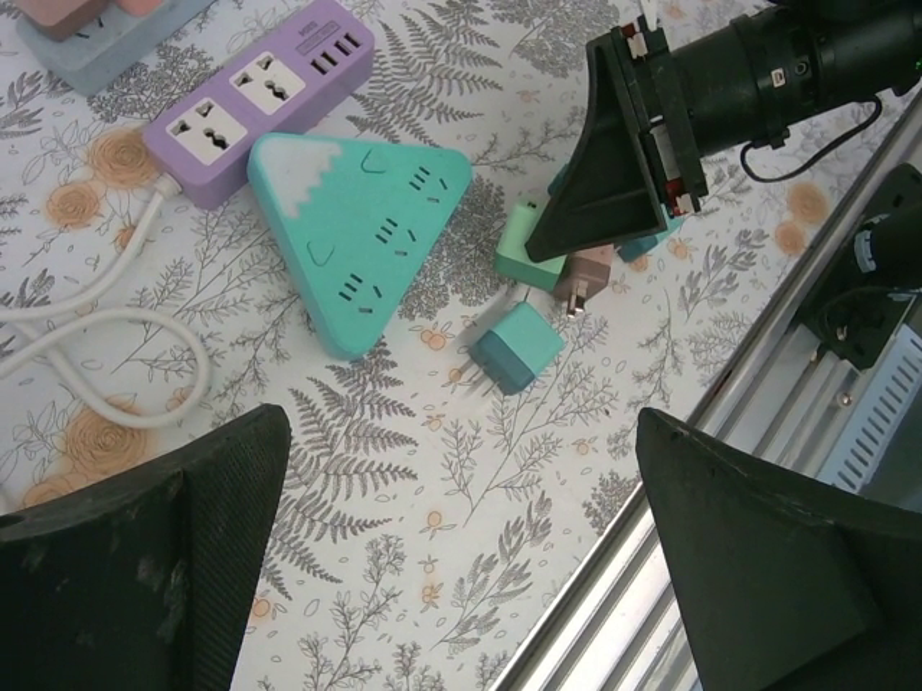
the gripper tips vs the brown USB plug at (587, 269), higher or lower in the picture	lower
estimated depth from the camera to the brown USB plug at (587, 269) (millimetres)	356
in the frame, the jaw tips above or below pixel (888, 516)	above
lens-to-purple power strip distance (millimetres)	348
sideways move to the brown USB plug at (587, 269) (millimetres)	79 to the right
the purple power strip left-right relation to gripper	left
